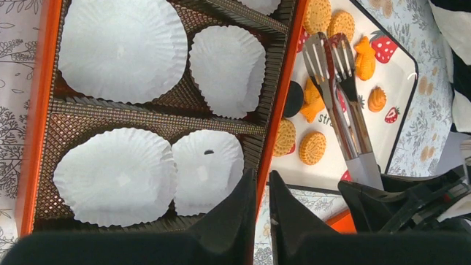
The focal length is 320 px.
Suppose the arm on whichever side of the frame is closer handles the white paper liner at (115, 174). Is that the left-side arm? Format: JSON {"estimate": "yes"}
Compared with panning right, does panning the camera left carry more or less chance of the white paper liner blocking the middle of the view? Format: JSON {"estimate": "more"}
